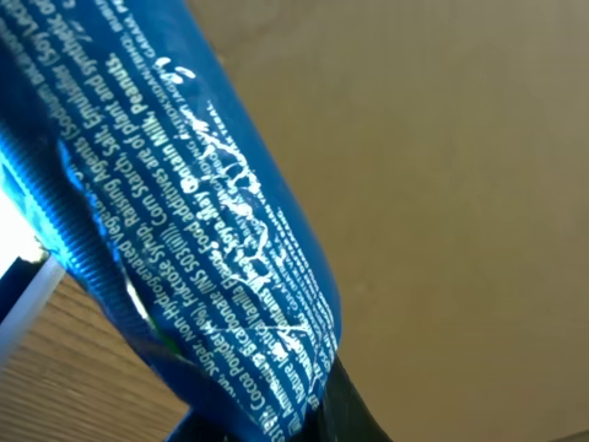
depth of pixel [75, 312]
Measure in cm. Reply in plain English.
The distance from the camera to pixel [75, 312] comes out to 19.3 centimetres.
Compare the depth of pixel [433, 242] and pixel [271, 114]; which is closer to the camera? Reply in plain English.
Depth-wise, of pixel [433, 242] and pixel [271, 114], the nearer is pixel [271, 114].
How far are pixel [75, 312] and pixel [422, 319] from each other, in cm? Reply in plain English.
The real-world distance between pixel [75, 312] and pixel [422, 319] is approximately 24.3 centimetres.
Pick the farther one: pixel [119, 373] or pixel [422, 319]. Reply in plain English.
Depth comparison of pixel [119, 373] and pixel [422, 319]: the farther is pixel [422, 319].
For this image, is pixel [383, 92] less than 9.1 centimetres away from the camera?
no
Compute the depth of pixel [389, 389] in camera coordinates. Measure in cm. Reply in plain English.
Looking through the camera, pixel [389, 389] is about 37.2 centimetres away.
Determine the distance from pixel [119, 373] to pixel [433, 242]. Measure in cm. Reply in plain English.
The estimated distance from pixel [433, 242] to pixel [119, 373] is 20.2 centimetres.
